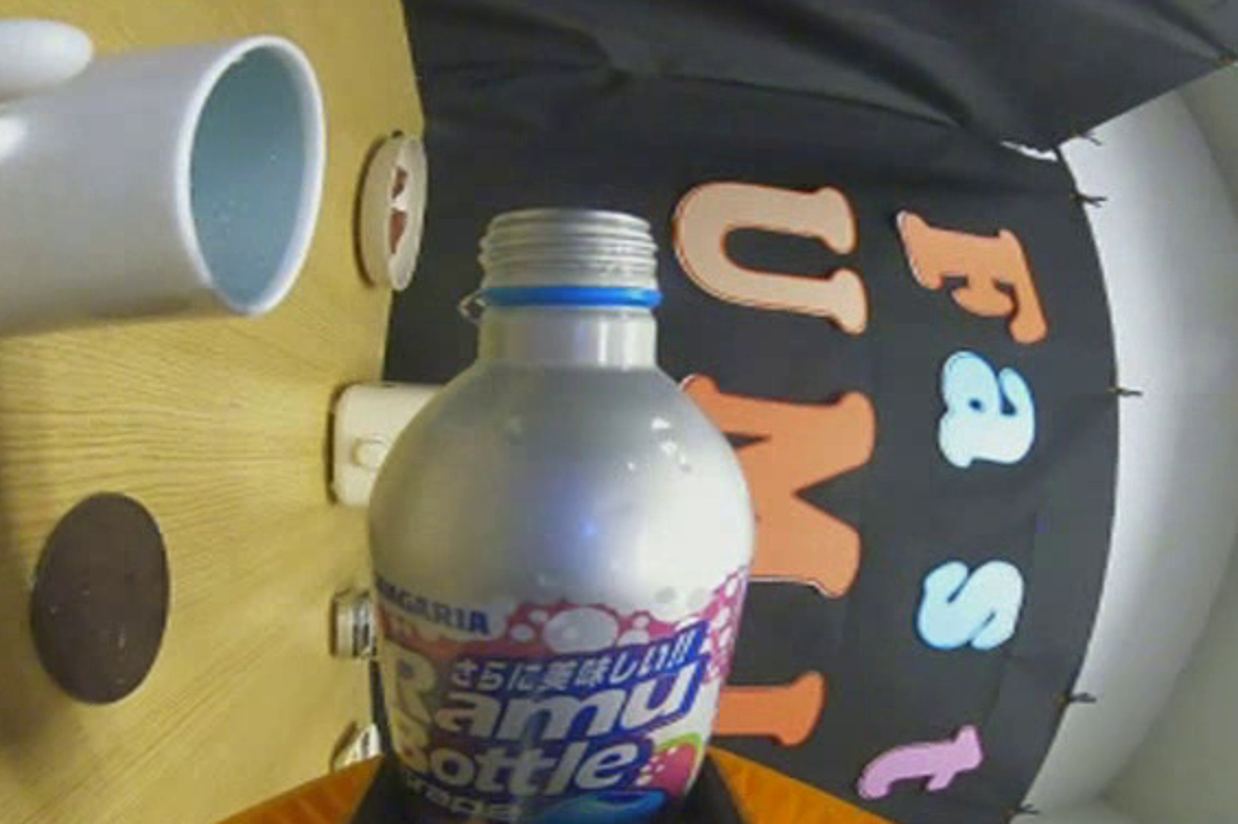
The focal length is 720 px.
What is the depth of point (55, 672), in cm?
18.8
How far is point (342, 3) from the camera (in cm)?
38.3
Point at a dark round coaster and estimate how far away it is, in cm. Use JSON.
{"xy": [106, 560], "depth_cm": 22.7}
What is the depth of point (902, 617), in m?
0.840
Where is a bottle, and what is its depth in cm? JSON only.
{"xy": [563, 505], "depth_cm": 9.2}
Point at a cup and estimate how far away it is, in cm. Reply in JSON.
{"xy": [57, 189], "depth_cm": 9.0}
